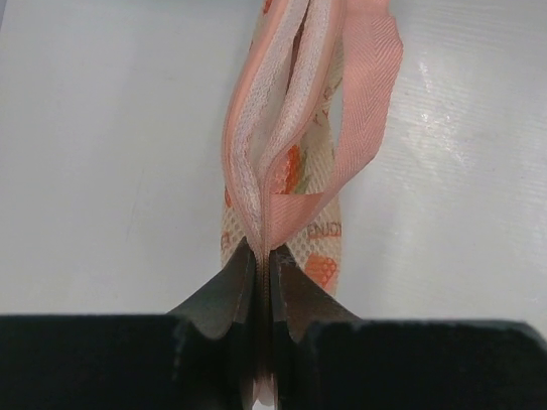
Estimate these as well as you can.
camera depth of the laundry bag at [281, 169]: 13.2 centimeters.
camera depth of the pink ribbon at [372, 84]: 13.7 centimeters.
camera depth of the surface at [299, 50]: 12.8 centimeters.
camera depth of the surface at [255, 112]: 12.5 centimeters.
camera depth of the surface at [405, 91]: 36.4 centimeters.
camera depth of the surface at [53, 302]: 47.0 centimeters.
